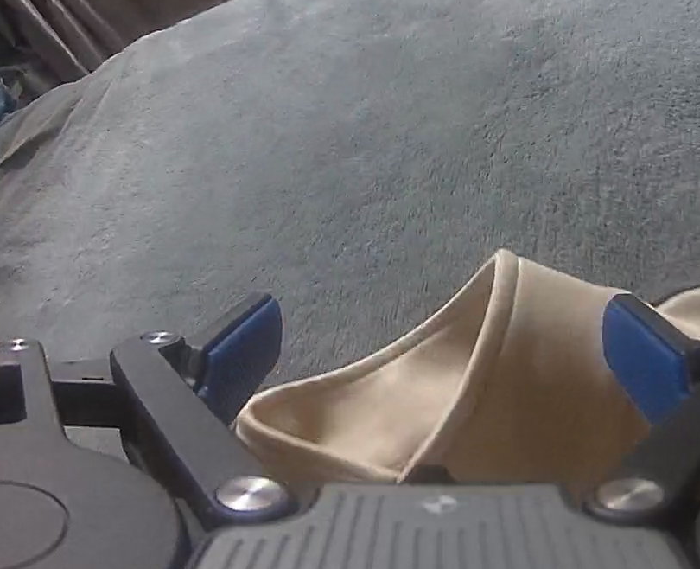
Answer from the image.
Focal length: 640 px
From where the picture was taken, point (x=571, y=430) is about 211 mm away.
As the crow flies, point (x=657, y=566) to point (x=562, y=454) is 172 mm.
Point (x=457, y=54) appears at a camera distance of 395 mm.
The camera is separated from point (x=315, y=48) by 492 mm.
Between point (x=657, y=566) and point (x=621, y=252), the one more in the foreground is point (x=657, y=566).
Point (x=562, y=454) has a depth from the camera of 213 mm.
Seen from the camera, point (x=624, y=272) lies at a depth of 264 mm.
